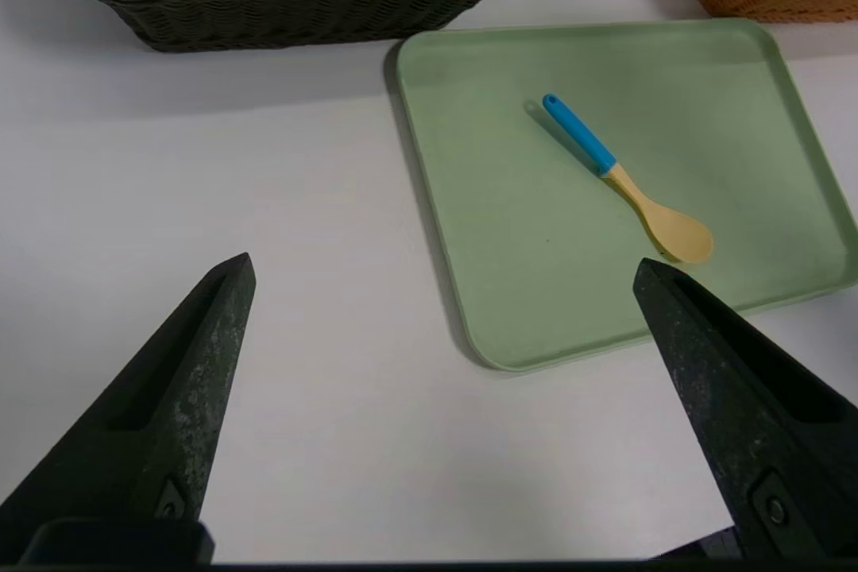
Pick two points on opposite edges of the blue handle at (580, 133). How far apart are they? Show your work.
Physical size ≈ 7.6 cm
Edges: (547, 94), (610, 169)
Size in pixels = √((610 − 547)² + (169 − 94)²) = 98 px
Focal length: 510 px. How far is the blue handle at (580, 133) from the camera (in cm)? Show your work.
Depth = focal length × physical size ÷ size in pixels = 510 × 7.6 ÷ 98 = 39.6 cm
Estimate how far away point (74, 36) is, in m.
0.349
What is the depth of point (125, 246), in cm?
32.0
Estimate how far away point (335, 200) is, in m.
0.359
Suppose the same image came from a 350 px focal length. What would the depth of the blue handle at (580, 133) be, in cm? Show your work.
Depth = focal length × physical size ÷ size in pixels = 350 × 7.6 ÷ 98 = 27.1 cm
